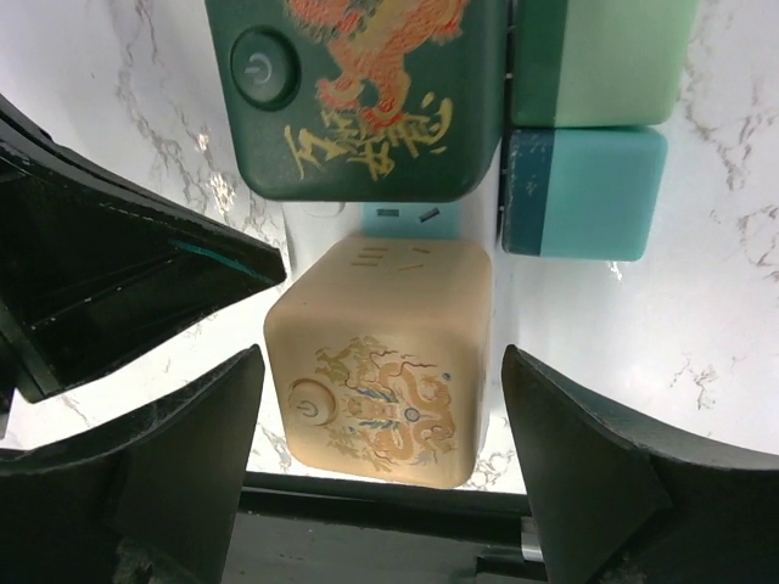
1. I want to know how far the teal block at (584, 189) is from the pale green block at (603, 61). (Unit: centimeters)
3.6 cm
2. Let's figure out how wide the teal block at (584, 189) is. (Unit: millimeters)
46 mm
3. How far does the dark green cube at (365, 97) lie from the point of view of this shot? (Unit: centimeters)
9.2 cm
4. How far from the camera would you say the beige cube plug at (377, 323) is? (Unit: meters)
0.120 m
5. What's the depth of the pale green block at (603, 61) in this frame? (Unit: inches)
5.2 in
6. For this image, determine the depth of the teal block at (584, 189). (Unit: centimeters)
14.7 cm
